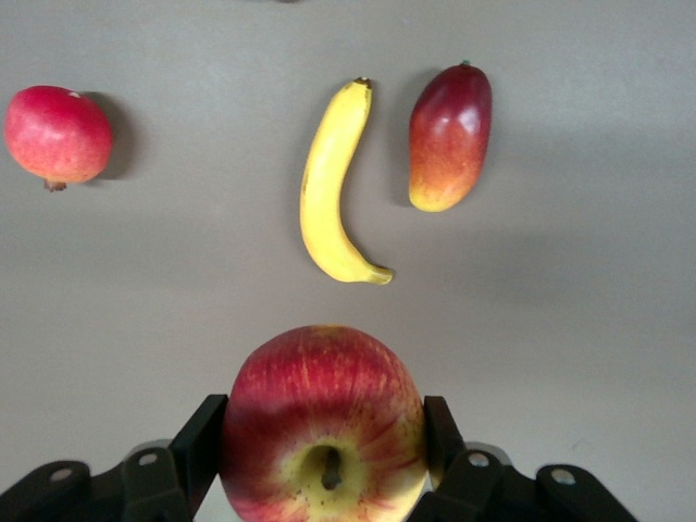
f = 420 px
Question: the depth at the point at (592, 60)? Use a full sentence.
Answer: In camera coordinates, the point at (592, 60) has a depth of 36.2 cm.

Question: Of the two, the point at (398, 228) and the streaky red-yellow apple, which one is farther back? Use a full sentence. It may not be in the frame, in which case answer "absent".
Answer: Ranking the point at (398, 228) and the streaky red-yellow apple by depth, the farther comes out as the point at (398, 228).

